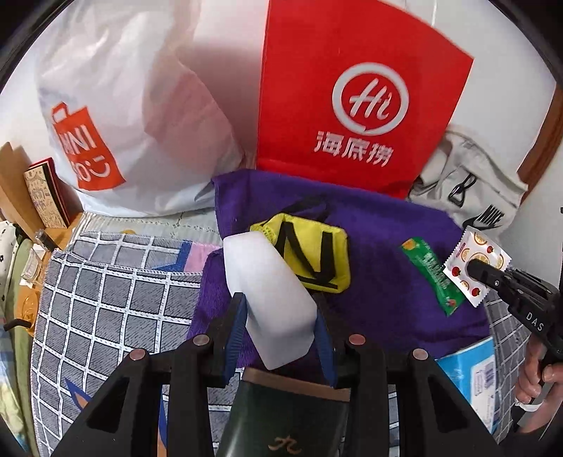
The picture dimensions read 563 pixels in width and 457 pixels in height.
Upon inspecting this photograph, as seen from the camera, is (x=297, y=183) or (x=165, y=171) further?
(x=297, y=183)

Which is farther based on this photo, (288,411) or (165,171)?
(165,171)

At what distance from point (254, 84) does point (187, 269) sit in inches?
10.39

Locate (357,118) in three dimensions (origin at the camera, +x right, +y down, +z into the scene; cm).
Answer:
(8.5, -13.3, 19.1)

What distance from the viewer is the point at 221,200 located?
0.217 metres

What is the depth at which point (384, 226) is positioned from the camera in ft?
0.913

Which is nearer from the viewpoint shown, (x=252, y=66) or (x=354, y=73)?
(x=354, y=73)

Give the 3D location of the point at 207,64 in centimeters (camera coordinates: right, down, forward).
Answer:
(-10.0, -25.5, 21.4)

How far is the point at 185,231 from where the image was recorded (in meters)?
0.236

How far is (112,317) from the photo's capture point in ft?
0.552

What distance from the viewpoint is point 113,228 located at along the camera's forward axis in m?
0.220

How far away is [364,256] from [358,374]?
0.205 meters

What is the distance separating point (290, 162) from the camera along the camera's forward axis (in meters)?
0.252

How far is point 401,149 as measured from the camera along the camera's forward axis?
0.700 ft

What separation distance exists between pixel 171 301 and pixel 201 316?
2.45 inches

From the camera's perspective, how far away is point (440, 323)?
202mm

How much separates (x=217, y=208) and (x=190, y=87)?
12.5 cm
